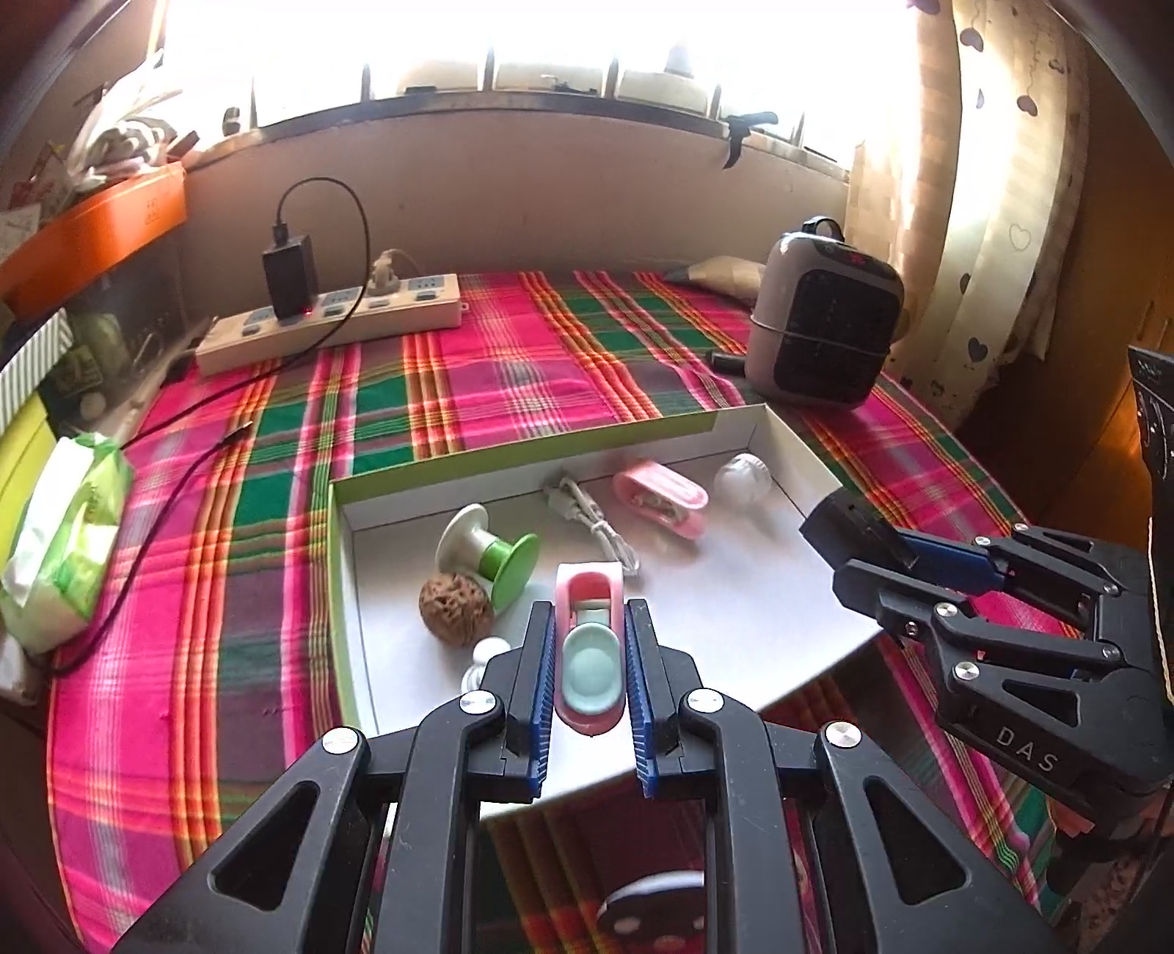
Work out how far the pink clip @ [650, 488] is from the camera's viewpoint. In centimetres, please.
Answer: 21.2cm
need width of the pink clip @ [650, 488]
In centimetres, please.
Answer: 2.7cm
If you stretched a string from the pink clip @ [650, 488] straight to the walnut @ [454, 604], how long would it be? In centimetres, please.
Answer: 10.4cm
The pink clip @ [650, 488]: how long? In centimetres, please.
Answer: 4.8cm
